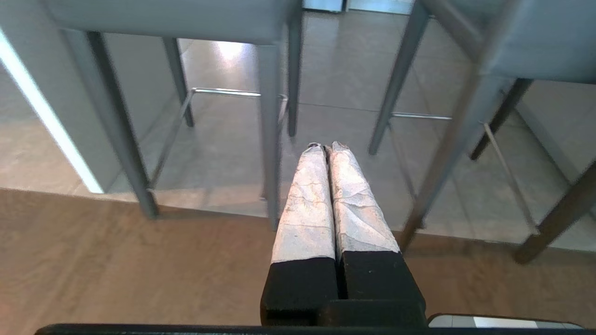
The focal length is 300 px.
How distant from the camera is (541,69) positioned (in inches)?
17.25

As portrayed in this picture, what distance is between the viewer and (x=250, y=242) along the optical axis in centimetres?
79.9

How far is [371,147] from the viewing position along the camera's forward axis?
106.2 centimetres

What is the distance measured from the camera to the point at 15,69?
58.7 cm

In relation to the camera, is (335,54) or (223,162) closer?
(223,162)

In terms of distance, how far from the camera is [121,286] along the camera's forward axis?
0.69 meters

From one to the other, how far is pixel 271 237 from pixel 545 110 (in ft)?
3.58

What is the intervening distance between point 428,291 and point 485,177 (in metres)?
0.51

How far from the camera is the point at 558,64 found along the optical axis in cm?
43.2

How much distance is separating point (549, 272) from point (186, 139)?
116.5 cm

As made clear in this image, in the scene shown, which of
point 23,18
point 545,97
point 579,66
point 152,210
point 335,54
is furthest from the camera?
point 335,54

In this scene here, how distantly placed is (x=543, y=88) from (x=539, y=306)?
0.82m

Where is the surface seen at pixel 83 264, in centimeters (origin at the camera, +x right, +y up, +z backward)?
(-52.6, -23.2, -71.9)

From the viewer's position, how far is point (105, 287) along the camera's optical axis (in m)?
0.69

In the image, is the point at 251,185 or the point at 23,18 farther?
the point at 251,185

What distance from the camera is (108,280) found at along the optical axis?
697mm

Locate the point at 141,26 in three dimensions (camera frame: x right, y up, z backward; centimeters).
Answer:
(-24.1, 21.8, -45.2)

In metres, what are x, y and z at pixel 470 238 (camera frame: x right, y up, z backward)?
(0.484, -0.197, -0.851)

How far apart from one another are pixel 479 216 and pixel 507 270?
0.17 meters

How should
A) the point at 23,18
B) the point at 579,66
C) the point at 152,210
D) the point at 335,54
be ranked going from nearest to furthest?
the point at 579,66 < the point at 23,18 < the point at 152,210 < the point at 335,54

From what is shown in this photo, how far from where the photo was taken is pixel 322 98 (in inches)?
51.75

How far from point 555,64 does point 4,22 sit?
3.021 feet

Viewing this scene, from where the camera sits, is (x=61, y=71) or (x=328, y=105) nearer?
(x=61, y=71)
